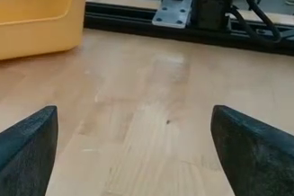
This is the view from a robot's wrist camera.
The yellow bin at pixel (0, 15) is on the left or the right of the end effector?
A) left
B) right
A

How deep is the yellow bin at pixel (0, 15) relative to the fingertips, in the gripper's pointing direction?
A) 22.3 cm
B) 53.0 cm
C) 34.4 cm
C

